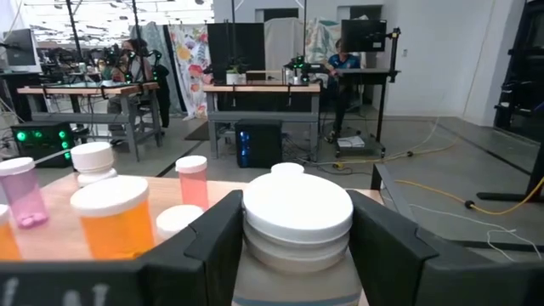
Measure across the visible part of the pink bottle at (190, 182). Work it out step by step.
True size ≈ 2.2 cm
Endpoints: (181, 183), (206, 182)
Size in pixels = √((206 - 181)² + (183 - 182)²) = 25 px
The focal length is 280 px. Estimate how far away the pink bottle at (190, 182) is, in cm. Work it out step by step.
Depth = focal length · true size / size in pixels = 280 · 2.2 / 25 = 24.6 cm
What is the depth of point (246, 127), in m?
2.776
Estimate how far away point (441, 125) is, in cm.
406.0
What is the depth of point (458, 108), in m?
4.333
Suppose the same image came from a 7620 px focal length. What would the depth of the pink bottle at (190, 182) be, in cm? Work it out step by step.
Depth = focal length · true size / size in pixels = 7620 · 2.2 / 25 = 670.6 cm
